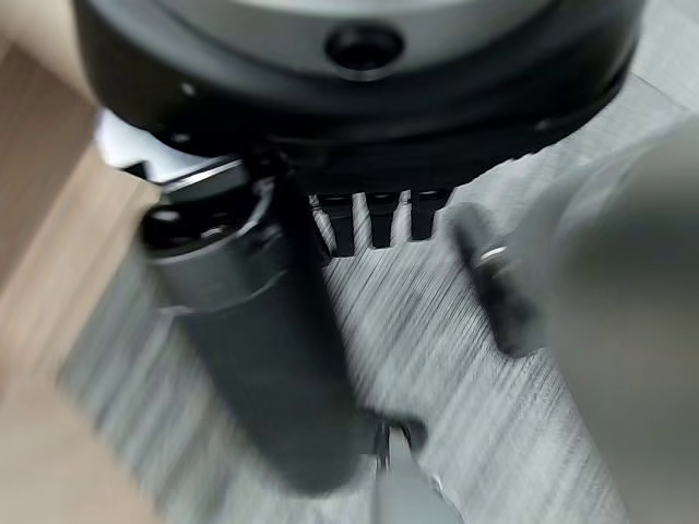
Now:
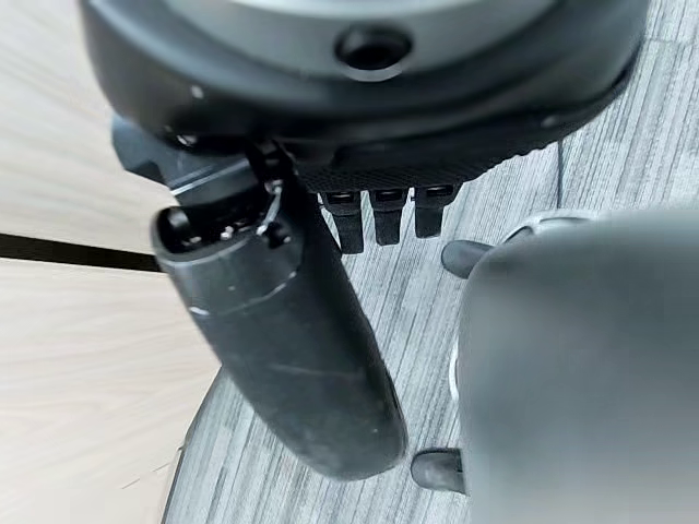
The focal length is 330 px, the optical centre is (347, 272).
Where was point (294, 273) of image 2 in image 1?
moved
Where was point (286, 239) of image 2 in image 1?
moved
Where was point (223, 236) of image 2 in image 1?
moved
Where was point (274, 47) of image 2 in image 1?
moved
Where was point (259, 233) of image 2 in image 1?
moved
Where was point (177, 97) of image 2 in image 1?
on the gripper
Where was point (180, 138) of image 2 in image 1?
on the gripper
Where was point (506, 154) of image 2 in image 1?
on the gripper
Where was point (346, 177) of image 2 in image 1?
on the gripper
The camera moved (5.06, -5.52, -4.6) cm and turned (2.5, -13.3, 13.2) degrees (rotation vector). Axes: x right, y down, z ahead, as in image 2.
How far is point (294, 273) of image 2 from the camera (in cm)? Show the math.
In image 1: it moved, so can't triangulate
Depth ≈ 6.5 cm
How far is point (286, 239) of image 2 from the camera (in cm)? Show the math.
In image 1: it moved, so can't triangulate
Depth ≈ 6.3 cm
